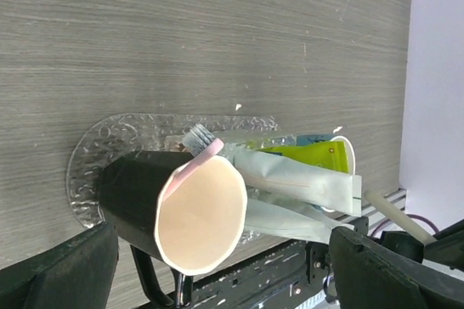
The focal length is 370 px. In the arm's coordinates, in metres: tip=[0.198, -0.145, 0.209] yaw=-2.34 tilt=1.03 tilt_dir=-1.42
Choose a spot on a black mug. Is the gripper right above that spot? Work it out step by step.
Black mug: at (182, 229)
Spot straight below the gripper: (45, 184)
Error right in the image: about 0.051 m
Error up in the image: about -0.025 m
Image right, in the arm's axes = (cos(yaw), sin(yaw)) = (cos(-2.34), sin(-2.34)) = (-0.696, -0.718)
Image up, in the arm's axes = (-sin(yaw), cos(yaw)) = (0.718, -0.696)
Move = error right * image right + error up * image up = 0.051 * (-0.696, -0.718) + (-0.025) * (0.718, -0.696) = (-0.053, -0.019) m
Target = tip + move = (0.198, -0.145) + (-0.053, -0.019) = (0.145, -0.164) m
Distance to move = sqrt((-0.053)^2 + (-0.019)^2) = 0.056 m
Lined up (within 0.02 m)? 0.056 >= 0.02, so no
